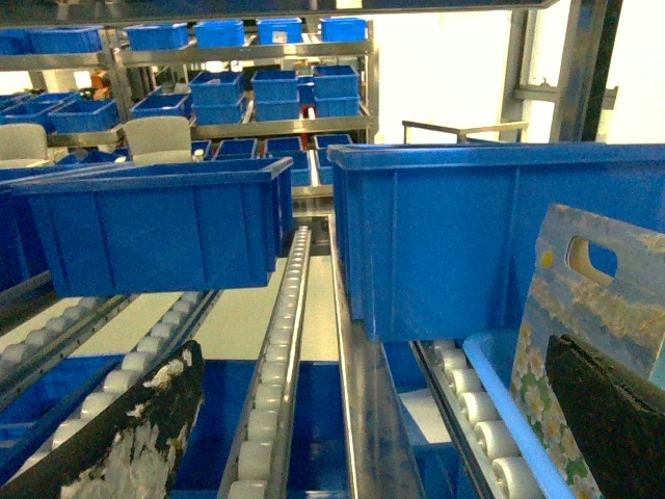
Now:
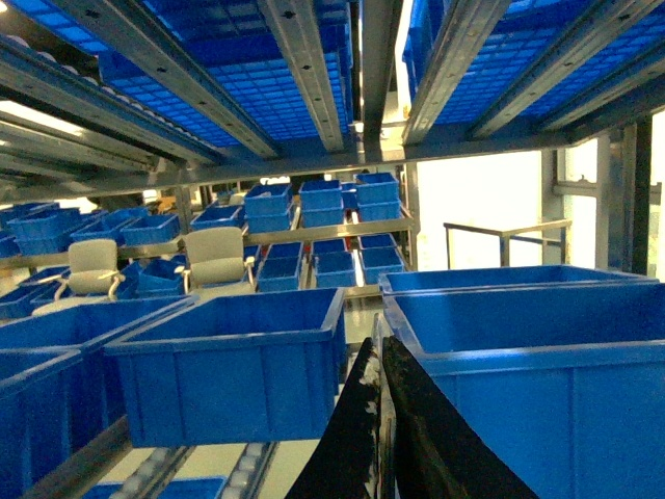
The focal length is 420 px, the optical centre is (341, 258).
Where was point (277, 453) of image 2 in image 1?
[217, 307]
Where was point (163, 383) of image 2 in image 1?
[85, 226]
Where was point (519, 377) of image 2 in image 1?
[460, 177]
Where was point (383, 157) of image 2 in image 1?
[337, 4]
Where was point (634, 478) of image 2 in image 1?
hidden
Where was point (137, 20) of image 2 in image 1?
out of view
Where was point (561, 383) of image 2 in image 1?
[503, 185]
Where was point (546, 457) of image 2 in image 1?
[479, 265]
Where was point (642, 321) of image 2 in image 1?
hidden
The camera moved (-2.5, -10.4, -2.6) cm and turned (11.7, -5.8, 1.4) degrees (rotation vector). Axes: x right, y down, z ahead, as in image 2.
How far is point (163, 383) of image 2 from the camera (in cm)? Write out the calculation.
In image 1: (85, 226)
Lens distortion: small
Without the rotation = (85, 226) rotated by (-11.7, 5.8, -1.4) degrees = (139, 317)
Parallax in y = 317 − 383 = -66 px
Pixels from centre = 317 − 258 = 59 px
Depth = (focal length × move down − pixels from centre × move ahead) / parallax = (420 × (-10.4) − 59 × (-2.6)) / (-66) = (-4368 − (-153.4)) / (-66) = -4214.6 / (-66) = 63.9 cm
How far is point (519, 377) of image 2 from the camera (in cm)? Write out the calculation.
In image 1: (460, 177)
Lens distortion: small
Without the rotation = (460, 177) rotated by (-11.7, 5.8, -1.4) degrees = (504, 259)
Parallax in y = 259 − 377 = -118 px
Pixels from centre = 259 − 258 = 1 px
Depth = (focal length × move down − pixels from centre × move ahead) / parallax = (420 × (-10.4) − 1 × (-2.6)) / (-118) = (-4368 − (-2.6)) / (-118) = -4365.4 / (-118) = 37.0 cm
